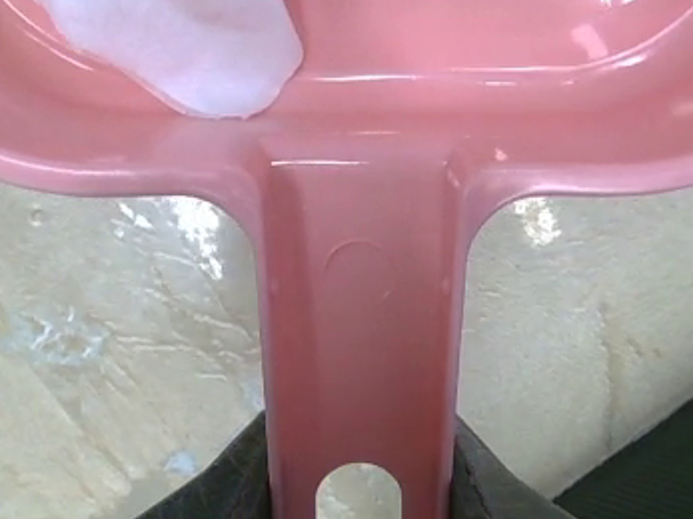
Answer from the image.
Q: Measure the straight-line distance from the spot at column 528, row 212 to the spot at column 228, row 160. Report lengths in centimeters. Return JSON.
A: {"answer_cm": 9.8}
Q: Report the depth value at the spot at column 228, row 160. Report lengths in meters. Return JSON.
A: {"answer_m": 0.100}
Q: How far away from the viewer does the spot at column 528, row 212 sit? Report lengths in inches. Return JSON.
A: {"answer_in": 7.1}
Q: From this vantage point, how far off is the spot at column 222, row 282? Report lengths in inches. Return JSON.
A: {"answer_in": 7.2}
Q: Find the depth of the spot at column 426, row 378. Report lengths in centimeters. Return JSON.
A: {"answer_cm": 10.6}
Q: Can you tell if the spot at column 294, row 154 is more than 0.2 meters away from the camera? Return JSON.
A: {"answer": false}
